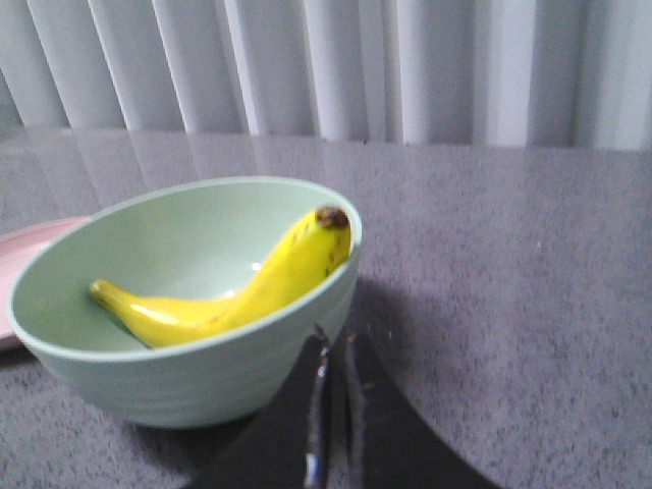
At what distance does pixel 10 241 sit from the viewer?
19.81 inches

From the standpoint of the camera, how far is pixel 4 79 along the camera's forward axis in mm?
1006

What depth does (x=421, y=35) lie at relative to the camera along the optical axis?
2.035ft

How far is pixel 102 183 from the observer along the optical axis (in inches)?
27.15

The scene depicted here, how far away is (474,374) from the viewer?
304 mm

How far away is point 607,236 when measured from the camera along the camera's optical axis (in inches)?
16.74

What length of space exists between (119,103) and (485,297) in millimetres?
794

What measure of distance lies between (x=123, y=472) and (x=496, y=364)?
0.727ft

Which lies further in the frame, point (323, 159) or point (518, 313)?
point (323, 159)

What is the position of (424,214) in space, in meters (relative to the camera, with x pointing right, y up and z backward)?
(0.095, 0.020, -0.500)

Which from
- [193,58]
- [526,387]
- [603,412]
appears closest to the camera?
[603,412]

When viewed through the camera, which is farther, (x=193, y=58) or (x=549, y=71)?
(x=193, y=58)

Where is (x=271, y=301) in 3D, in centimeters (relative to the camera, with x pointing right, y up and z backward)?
(-3.1, -3.5, -26.3)

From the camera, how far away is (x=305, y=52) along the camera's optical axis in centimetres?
72.0

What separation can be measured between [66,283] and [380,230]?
273mm

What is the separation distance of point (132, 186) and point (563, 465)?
1.943ft

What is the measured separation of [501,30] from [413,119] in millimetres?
153

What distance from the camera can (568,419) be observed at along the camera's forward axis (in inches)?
10.57

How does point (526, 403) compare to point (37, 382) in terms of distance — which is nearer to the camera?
point (526, 403)

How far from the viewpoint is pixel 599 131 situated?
60.3 cm

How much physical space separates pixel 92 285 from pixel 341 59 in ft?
1.613

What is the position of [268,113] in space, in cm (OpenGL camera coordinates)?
(-9.9, 19.3, -80.0)

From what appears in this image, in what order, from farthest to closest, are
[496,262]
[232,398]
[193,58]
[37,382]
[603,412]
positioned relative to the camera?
[193,58], [496,262], [37,382], [603,412], [232,398]
